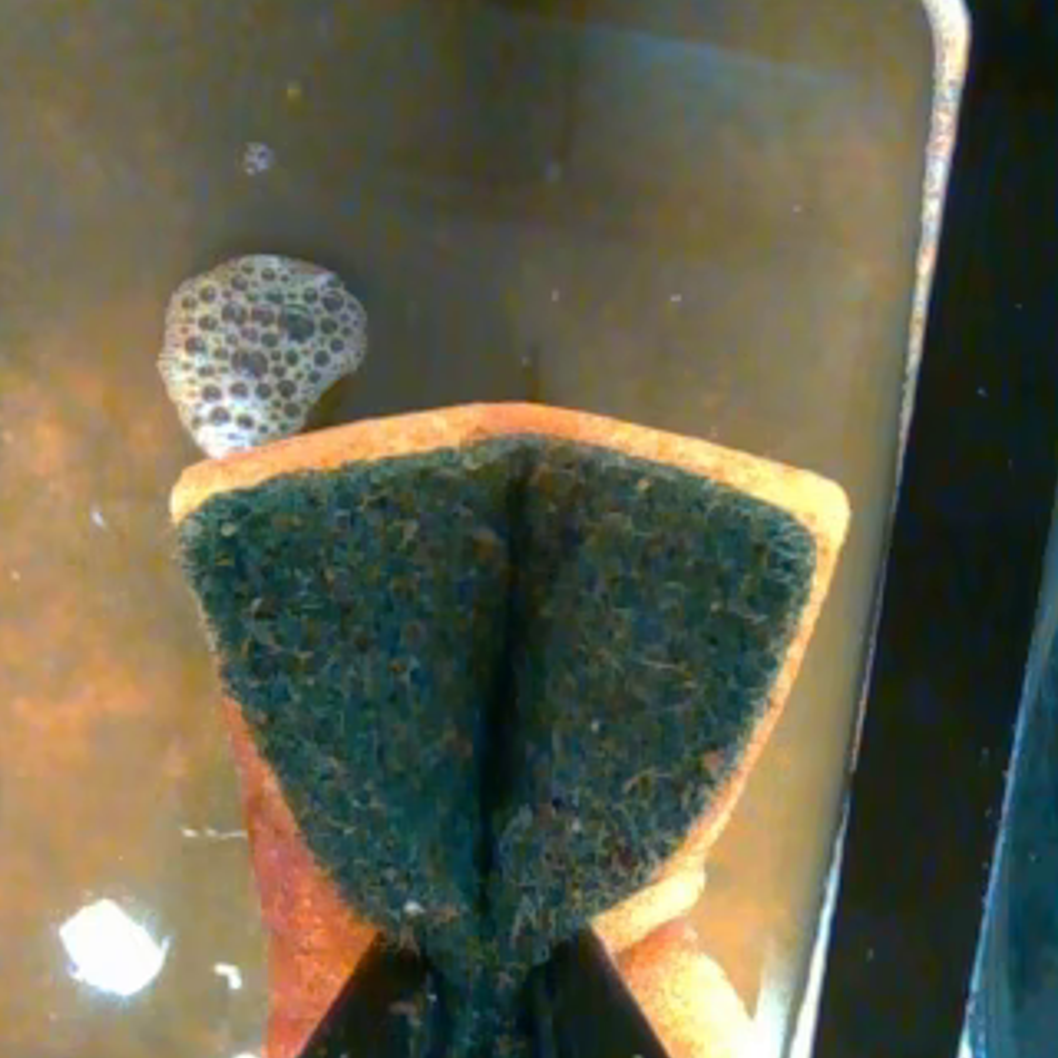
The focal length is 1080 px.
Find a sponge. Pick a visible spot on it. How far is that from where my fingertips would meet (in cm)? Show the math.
Where the fingertips would meet: at (471, 960), depth ≈ 9.5 cm
Sponge: at (507, 580), depth ≈ 8.8 cm
Ahead = object depth − fingertip depth = 8.8 − 9.5 = -0.7 cm
Right of the fingertips ≈ 0.3 cm
Down from the fingertips ≈ -3.4 cm
Distance = √(ahead² + right² + down²) = √((-0.7)² + 0.3² + (-3.4)²) = 3.5 cm
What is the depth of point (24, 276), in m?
0.173
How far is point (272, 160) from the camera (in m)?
0.178
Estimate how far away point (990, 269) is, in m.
0.182
